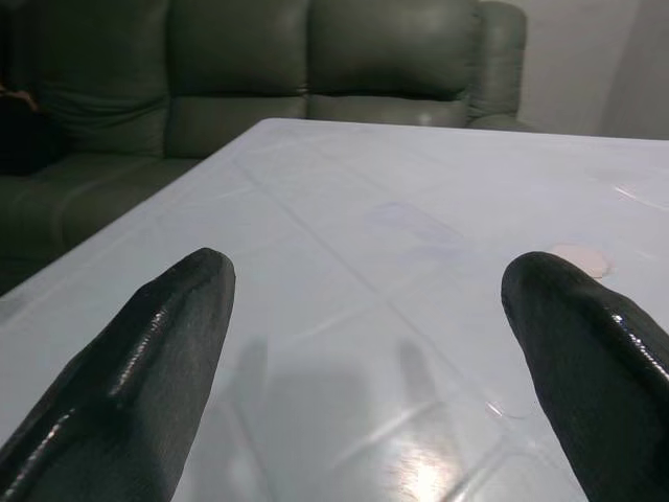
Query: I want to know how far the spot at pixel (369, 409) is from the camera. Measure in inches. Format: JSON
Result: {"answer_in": 7.6}
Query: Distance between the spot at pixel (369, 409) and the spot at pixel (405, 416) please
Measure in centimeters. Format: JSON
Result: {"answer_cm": 1.6}
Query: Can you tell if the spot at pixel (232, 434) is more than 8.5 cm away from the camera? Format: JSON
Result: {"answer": true}
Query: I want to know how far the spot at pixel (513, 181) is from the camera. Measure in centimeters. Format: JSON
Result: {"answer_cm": 44.7}
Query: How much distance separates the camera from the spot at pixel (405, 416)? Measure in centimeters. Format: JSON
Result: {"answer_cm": 18.9}
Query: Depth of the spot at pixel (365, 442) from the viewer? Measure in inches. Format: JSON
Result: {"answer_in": 7.0}
